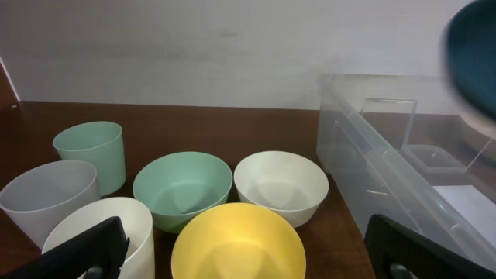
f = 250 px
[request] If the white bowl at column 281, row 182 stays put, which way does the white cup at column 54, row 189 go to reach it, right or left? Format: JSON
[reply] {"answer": "right"}
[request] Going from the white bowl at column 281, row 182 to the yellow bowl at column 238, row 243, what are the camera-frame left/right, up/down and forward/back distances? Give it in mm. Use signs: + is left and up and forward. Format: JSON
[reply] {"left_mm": 61, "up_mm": -53, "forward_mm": -96}
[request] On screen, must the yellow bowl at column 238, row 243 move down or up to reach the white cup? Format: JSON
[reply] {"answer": "up"}
